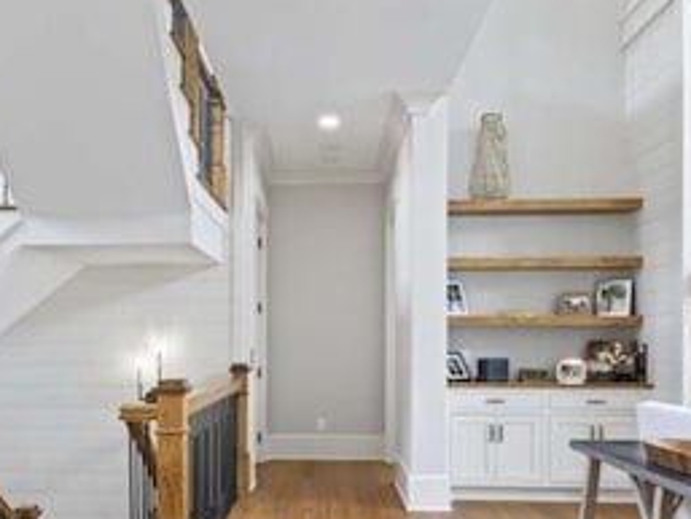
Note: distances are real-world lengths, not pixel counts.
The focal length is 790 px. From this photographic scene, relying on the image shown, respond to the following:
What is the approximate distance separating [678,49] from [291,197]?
11.8ft

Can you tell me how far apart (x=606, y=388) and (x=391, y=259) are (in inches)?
81.4

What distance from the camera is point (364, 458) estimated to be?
24.9 ft

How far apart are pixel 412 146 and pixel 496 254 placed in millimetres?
1553

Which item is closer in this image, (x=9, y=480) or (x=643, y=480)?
(x=643, y=480)

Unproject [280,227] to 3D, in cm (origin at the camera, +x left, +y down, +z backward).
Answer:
(67, -29, -789)

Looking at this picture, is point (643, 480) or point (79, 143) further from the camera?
point (79, 143)

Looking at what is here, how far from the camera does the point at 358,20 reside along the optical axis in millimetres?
4217

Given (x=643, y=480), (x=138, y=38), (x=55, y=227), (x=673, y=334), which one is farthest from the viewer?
(x=673, y=334)

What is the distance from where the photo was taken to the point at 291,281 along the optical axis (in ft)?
25.7

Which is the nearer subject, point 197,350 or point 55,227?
point 55,227

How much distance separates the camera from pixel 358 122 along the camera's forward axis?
6.13 meters

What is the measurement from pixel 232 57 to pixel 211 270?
76.8 inches

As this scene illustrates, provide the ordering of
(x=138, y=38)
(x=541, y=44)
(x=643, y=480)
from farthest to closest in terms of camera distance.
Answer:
(x=541, y=44) > (x=138, y=38) > (x=643, y=480)

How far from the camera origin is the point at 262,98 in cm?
543

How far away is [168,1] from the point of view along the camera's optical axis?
13.9 ft

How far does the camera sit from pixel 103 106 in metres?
4.11

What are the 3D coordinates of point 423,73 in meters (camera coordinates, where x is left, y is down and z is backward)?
(-0.45, -1.11, -5.05)

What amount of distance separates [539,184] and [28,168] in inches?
161

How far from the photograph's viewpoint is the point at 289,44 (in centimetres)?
449

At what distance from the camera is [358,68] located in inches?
195

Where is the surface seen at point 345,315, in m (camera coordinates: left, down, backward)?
(0.03, 0.59, -7.80)

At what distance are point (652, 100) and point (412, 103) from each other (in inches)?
81.0
